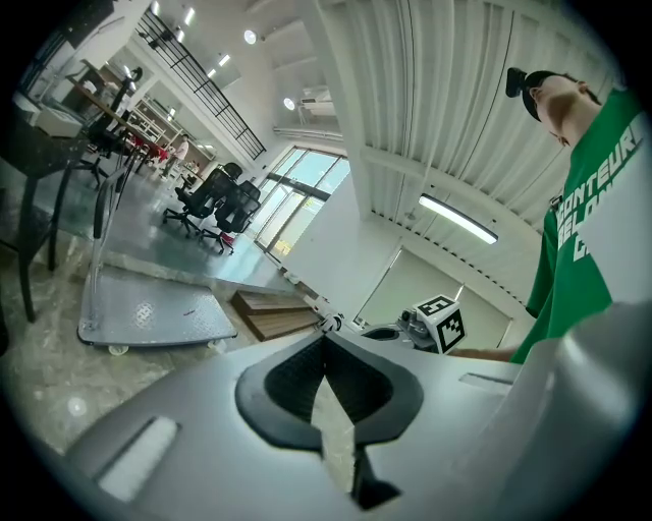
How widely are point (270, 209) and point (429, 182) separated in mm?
5142

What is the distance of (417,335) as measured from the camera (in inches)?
8.17

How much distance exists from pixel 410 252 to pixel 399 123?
2.81 m

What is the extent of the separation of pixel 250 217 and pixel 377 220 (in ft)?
9.52

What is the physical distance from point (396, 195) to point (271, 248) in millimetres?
3936

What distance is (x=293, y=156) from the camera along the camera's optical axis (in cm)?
589.2

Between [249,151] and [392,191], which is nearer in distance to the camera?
[392,191]

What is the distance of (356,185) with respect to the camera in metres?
2.74

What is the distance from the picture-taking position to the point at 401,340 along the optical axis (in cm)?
20.9

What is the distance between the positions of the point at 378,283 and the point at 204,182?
11.994ft

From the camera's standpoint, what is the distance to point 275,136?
6.13 meters

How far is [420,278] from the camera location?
324.5cm

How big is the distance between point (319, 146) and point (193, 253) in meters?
5.91

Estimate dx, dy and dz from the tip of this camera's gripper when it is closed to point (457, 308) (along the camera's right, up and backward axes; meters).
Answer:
(0.193, -0.021, -0.075)

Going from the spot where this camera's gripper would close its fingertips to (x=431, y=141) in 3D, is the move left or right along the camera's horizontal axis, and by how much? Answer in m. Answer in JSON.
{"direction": "right", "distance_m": 1.187}

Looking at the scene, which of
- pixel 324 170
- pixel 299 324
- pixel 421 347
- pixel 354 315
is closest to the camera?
pixel 421 347

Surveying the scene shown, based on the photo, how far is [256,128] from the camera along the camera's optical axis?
520.5 centimetres

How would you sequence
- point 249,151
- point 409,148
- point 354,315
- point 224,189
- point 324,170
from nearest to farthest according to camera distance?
1. point 409,148
2. point 224,189
3. point 354,315
4. point 324,170
5. point 249,151

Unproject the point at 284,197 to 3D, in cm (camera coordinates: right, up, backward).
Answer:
(-146.1, 227.0, -534.7)

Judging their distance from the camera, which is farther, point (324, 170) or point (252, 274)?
point (324, 170)

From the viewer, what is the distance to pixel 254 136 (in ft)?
17.67

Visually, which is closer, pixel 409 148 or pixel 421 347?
pixel 421 347

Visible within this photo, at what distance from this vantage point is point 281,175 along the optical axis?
570.7 cm

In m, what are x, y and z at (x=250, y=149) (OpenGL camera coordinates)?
(-3.337, 4.973, -5.658)

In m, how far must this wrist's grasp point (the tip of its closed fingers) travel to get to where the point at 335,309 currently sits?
3.56

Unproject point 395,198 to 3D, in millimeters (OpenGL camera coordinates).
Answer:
(1360, 1162, -2686)

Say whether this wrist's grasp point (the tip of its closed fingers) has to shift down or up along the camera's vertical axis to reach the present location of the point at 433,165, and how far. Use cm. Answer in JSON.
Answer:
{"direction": "up", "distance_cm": 127.2}
